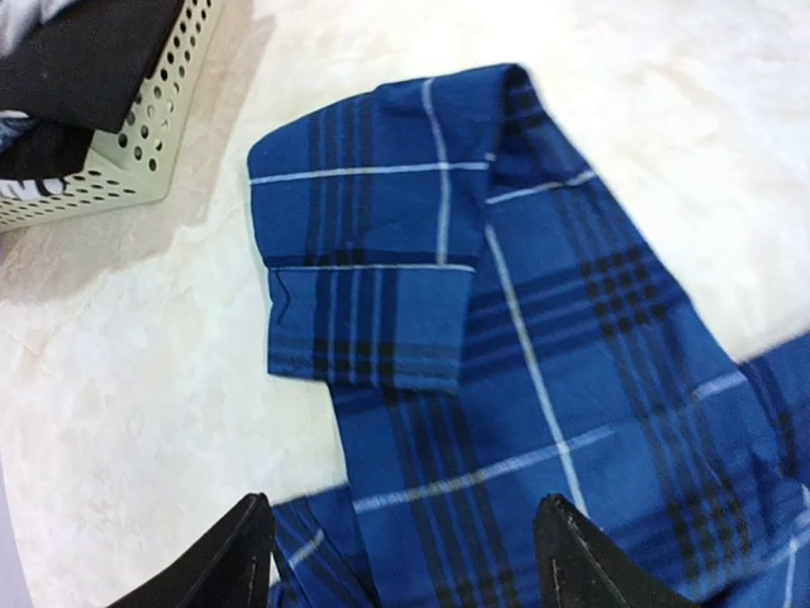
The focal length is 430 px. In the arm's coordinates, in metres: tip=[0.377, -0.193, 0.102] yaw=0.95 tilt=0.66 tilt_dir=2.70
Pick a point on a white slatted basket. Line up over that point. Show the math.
White slatted basket: at (130, 164)
Where the gripper would land: (430, 462)
Gap right in the image ≈ -0.163 m
Gap up in the image ≈ 0.148 m
Image right, in the arm's axes = (cos(yaw), sin(yaw)) = (cos(0.95), sin(0.95)) = (0.582, 0.813)
Image up, in the arm's axes = (-sin(yaw), cos(yaw)) = (-0.813, 0.582)
Move = gap right × image right + gap up × image up = -0.163 × (0.582, 0.813) + 0.148 × (-0.813, 0.582) = (-0.215, -0.046) m
Target = tip + move = (0.377, -0.193) + (-0.215, -0.046) = (0.162, -0.239) m
Distance to move = √((-0.215)² + (-0.046)²) = 0.220 m
Lined up before moving (within 0.02 m)? 0.220 ≥ 0.02, so no
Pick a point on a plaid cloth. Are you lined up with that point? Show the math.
Plaid cloth: at (508, 347)
Where the gripper would land: (430, 462)
Gap right in the image ≈ 0.034 m
Gap up in the image ≈ 0.050 m
Image right, in the arm's axes = (cos(yaw), sin(yaw)) = (cos(0.95), sin(0.95)) = (0.582, 0.813)
Image up, in the arm's axes = (-sin(yaw), cos(yaw)) = (-0.813, 0.582)
Move = gap right × image right + gap up × image up = 0.034 × (0.582, 0.813) + 0.050 × (-0.813, 0.582) = (-0.021, 0.057) m
Target = tip + move = (0.377, -0.193) + (-0.021, 0.057) = (0.356, -0.136) m
Distance to move = √((-0.021)² + 0.057²) = 0.061 m
Lined up (within 0.02 m)? 0.061 ≥ 0.02, so no
